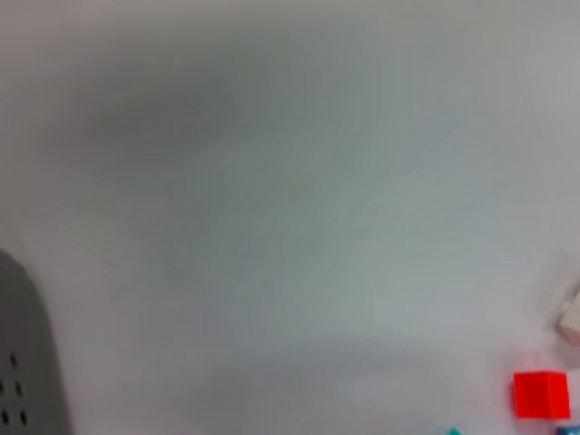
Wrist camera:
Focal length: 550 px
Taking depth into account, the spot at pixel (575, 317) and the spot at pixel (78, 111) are 23 centimeters apart.
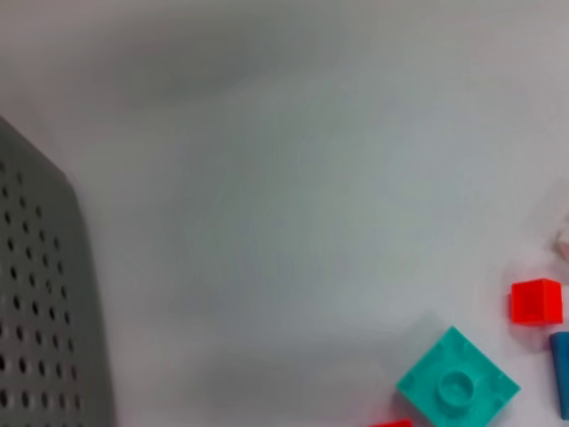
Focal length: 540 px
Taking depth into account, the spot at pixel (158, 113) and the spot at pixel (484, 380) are 19 centimeters apart.
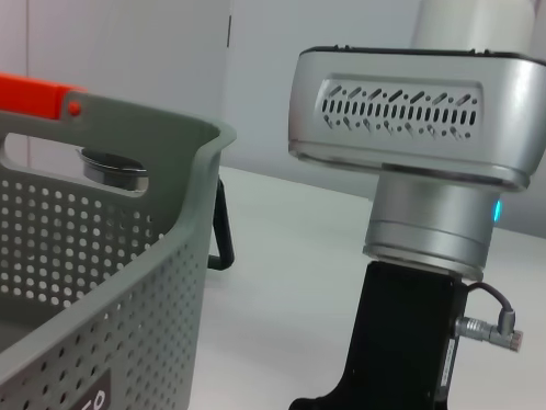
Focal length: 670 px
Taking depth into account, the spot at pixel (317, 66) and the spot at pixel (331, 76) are 1 centimeter apart.
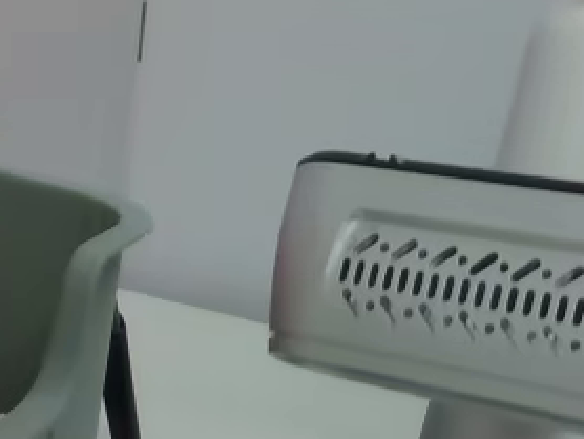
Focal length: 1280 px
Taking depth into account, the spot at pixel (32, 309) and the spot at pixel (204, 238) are 53 centimeters apart.
